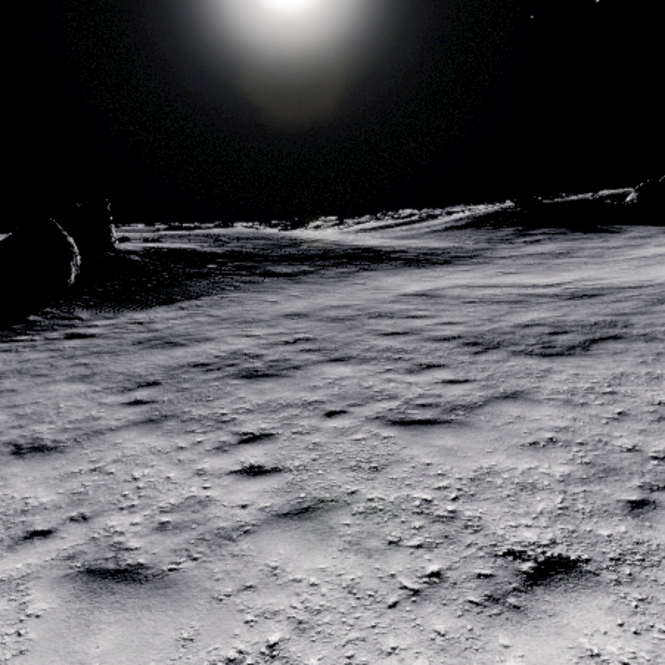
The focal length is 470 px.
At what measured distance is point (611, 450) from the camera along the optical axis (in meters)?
5.50

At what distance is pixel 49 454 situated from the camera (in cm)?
697

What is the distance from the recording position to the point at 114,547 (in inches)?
180

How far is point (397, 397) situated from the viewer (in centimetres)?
794

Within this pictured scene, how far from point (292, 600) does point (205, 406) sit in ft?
16.8

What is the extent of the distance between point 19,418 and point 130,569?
19.4ft

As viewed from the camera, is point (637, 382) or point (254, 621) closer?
point (254, 621)

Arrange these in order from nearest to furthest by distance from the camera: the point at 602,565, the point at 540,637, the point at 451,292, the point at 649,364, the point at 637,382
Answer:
1. the point at 540,637
2. the point at 602,565
3. the point at 637,382
4. the point at 649,364
5. the point at 451,292

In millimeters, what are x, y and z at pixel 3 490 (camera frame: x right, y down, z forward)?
(-4097, 1944, 5976)

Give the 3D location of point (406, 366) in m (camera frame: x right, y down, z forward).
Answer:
(1.48, 0.66, 9.62)

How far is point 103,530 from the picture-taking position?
4.87 meters

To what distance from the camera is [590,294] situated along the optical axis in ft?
49.5

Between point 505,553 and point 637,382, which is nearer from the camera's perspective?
point 505,553

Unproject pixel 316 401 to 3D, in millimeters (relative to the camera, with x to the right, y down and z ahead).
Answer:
(-282, 1147, 8088)

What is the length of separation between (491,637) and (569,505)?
1.83 metres

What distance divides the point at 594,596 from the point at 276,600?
89.5 inches

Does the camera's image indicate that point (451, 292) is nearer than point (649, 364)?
No

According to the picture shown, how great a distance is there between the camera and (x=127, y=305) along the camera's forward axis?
61.1 ft

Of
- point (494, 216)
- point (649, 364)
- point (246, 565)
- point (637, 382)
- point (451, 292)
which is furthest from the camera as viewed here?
point (494, 216)

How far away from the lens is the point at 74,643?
3.47 metres

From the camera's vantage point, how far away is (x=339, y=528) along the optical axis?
14.9ft

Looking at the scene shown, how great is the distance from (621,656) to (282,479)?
344 cm

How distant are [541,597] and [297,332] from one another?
10317 mm
